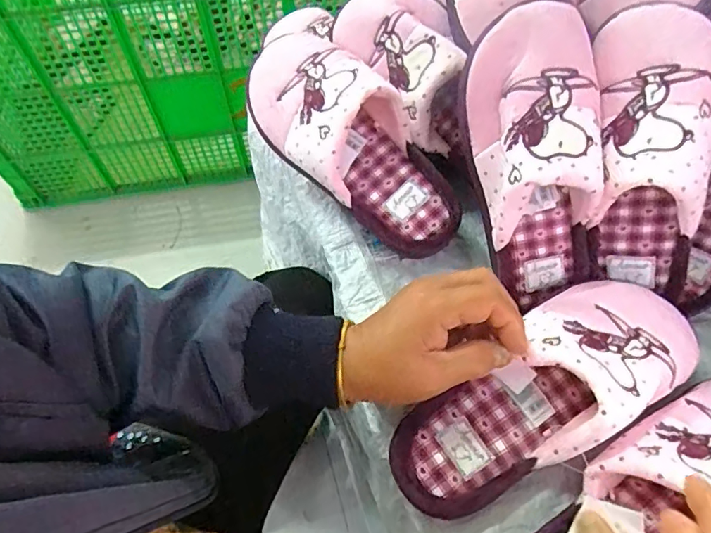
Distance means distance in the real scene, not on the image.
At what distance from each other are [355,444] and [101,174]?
0.815 m

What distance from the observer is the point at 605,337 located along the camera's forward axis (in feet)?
1.146

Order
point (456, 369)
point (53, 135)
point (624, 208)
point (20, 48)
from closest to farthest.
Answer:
point (456, 369), point (624, 208), point (20, 48), point (53, 135)

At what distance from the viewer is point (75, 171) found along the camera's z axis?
3.455 feet

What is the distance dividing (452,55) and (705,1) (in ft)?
0.599

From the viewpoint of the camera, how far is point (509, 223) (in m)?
0.381

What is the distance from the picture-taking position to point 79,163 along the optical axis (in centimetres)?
103.4

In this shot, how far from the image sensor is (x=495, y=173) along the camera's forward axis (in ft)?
1.237

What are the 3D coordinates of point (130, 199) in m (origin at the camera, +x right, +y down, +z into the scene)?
(-0.489, -0.146, 1.096)

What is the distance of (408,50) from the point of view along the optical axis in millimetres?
426

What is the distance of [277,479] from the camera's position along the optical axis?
0.529 meters

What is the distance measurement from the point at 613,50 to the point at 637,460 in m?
0.285

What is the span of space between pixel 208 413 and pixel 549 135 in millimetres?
294

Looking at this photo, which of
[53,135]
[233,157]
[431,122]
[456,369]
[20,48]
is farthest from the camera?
[233,157]

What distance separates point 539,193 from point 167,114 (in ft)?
2.680

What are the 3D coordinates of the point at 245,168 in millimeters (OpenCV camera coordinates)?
(-248, -221, 1135)

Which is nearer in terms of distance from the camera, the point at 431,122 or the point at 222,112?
the point at 431,122

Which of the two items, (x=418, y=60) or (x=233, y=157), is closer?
(x=418, y=60)

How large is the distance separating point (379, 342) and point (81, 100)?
86.2 cm

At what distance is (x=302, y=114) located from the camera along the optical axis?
1.411ft

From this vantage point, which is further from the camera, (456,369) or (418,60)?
(418,60)

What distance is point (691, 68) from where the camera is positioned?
342 millimetres

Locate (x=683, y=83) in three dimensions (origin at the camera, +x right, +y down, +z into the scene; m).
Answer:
(0.221, -0.124, 0.341)
